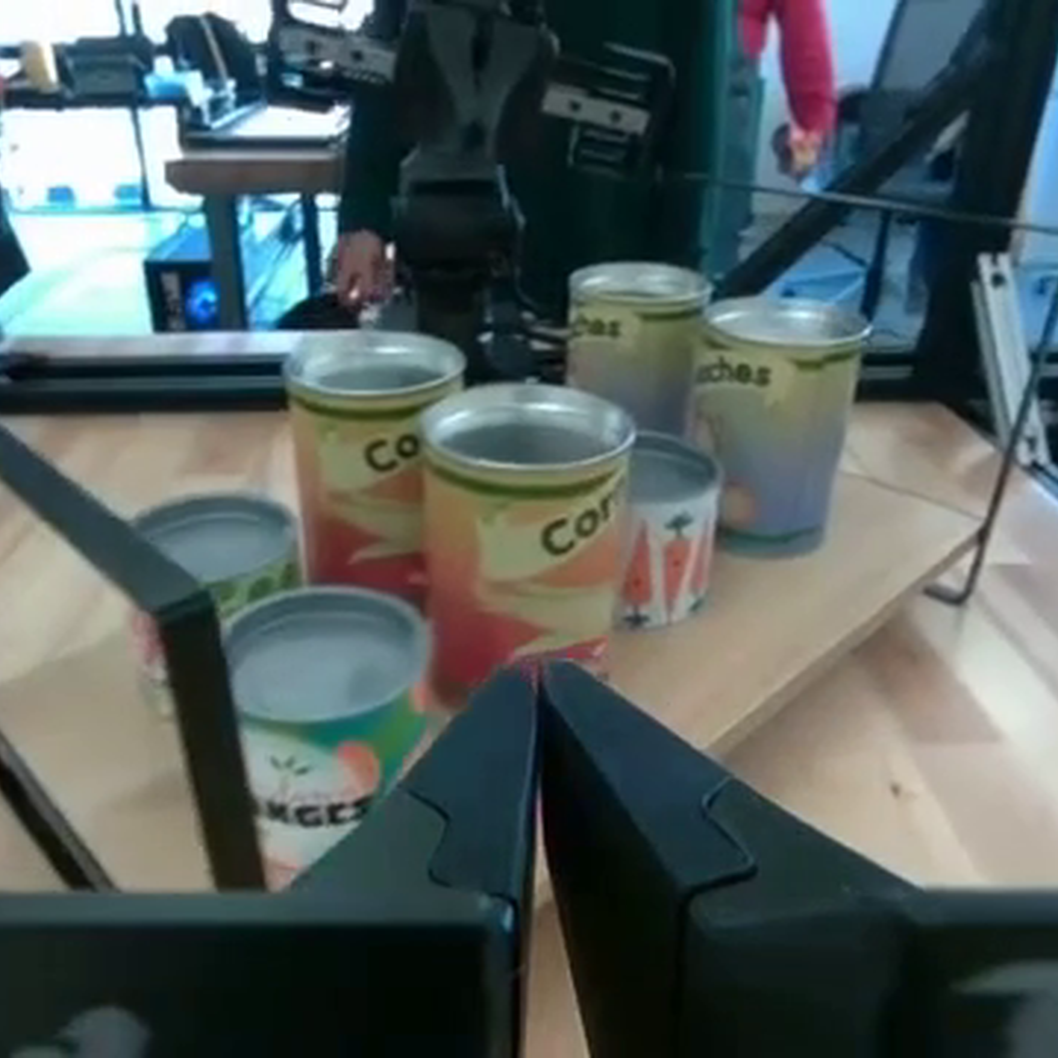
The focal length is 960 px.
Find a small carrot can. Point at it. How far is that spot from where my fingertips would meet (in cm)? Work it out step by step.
Where the fingertips would meet: pixel (529, 704), depth ≈ 11.0 cm
Small carrot can: pixel (677, 474), depth ≈ 37.7 cm
Ahead = object depth − fingertip depth = 37.7 − 11.0 = 26.7 cm
Right of the fingertips ≈ 8.3 cm
Down from the fingertips ≈ -4.4 cm
Straight-line distance = √(ahead² + right² + down²) = √(26.7² + 8.3² + (-4.4)²) = 28.3 cm
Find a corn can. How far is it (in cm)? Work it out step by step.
Pixel: (527, 442)
Opposite edges: (427, 543), (624, 539)
Span in pixels = √((624 − 427)² + (543 − 539)²) = 197 px
Physical span ≈ 6.2 cm
Depth = focal length × physical span ÷ span in pixels = 960 × 6.2 ÷ 197 = 30.2 cm
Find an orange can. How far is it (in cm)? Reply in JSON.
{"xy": [368, 377], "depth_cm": 34.5}
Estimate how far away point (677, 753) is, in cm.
8.0
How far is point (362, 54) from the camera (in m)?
0.43
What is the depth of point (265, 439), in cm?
64.7
